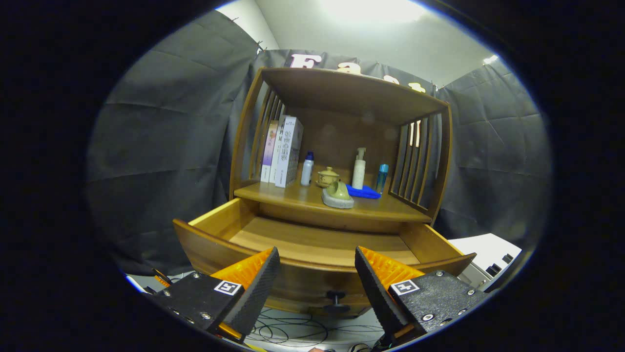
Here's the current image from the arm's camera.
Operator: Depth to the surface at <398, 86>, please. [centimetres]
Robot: around 30 cm
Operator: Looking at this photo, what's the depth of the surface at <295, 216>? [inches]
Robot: around 19 in
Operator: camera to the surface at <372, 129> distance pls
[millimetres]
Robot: around 643 mm
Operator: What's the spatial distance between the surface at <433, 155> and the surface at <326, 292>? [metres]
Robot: around 1.36 m
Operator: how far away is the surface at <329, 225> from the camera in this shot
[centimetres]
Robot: around 47 cm
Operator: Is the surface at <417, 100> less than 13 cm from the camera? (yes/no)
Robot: no
